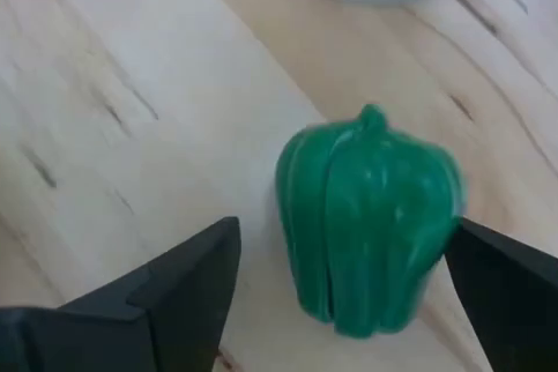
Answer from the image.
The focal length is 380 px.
Prompt: left/right distance from the fingertips to the dark green pepper seen at (366, 233)
I need it in mm.
Response: right 2 mm

